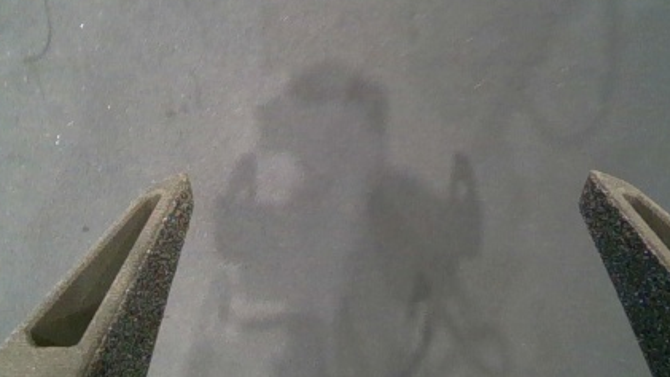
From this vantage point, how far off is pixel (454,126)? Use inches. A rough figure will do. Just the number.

10

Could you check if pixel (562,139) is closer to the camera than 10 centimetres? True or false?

False

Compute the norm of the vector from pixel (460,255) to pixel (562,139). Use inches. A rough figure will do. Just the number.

3

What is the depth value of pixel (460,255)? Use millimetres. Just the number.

263

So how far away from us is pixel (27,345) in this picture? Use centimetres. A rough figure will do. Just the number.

8

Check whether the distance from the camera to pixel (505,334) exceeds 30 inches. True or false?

False

